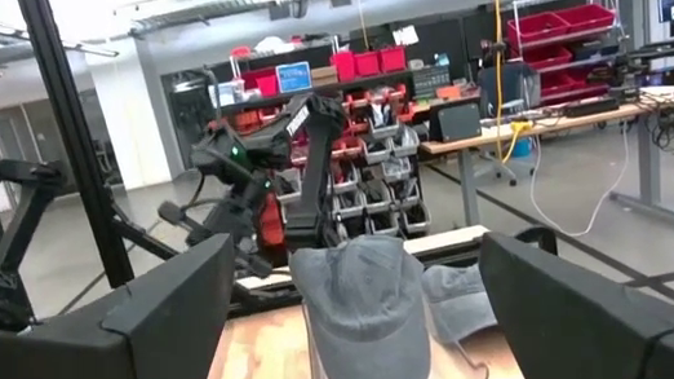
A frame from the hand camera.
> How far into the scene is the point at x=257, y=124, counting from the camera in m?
2.66 meters
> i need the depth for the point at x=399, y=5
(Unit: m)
5.22 meters
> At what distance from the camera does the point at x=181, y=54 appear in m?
5.27 meters
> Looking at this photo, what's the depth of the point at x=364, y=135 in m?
2.40 meters
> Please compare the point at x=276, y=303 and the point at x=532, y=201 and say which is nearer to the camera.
The point at x=276, y=303
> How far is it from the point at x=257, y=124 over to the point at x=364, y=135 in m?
0.73 meters
